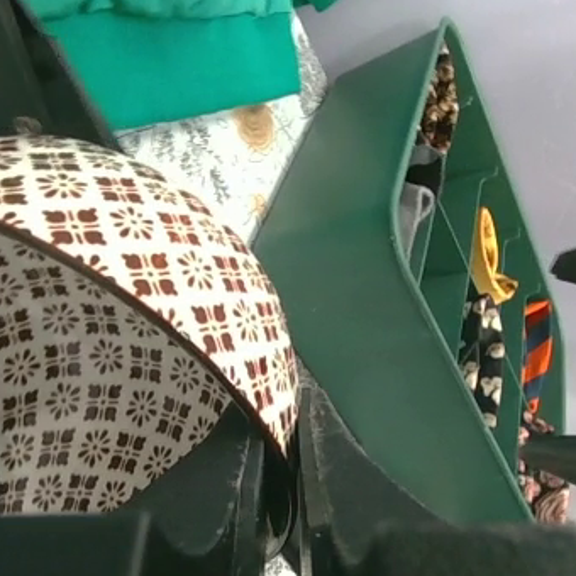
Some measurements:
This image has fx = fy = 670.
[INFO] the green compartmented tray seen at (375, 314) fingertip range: 16.1 centimeters
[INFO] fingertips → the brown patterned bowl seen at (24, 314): 7.4 centimeters
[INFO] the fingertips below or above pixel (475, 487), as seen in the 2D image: above
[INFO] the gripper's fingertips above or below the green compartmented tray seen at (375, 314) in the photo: below
